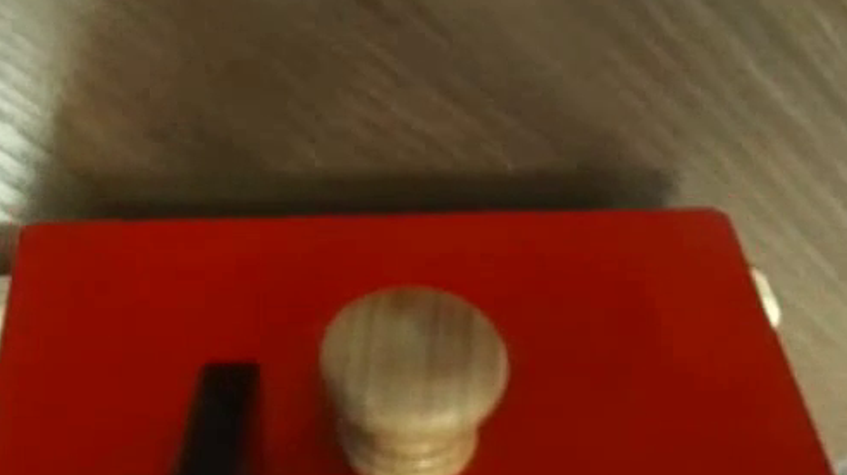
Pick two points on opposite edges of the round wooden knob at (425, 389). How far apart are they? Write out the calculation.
Real size ≈ 2.3 cm
Endpoints: (324, 389), (506, 389)
Size in pixels = 506 − 324 = 182 px
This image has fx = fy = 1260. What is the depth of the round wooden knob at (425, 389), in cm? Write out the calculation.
Distance from the camera = focal length × real size ÷ size in pixels = 1260 × 2.3 ÷ 182 = 15.9 cm
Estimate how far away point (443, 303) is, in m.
0.170
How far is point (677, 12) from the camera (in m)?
0.197
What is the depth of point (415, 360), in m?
0.163
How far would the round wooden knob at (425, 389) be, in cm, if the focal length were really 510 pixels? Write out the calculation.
Distance from the camera = focal length × real size ÷ size in pixels = 510 × 2.3 ÷ 182 = 6.4 cm
